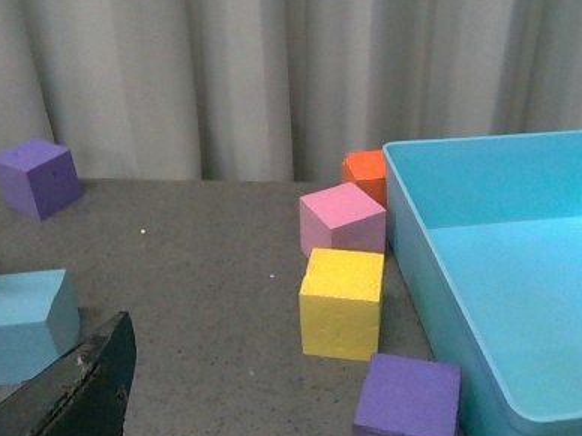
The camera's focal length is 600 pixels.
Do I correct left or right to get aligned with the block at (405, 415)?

right

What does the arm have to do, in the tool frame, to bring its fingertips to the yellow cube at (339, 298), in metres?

right by 0.006 m, then down by 0.216 m, then forward by 0.266 m

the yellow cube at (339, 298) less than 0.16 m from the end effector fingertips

no

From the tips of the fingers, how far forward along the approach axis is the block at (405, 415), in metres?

roughly 0.163 m

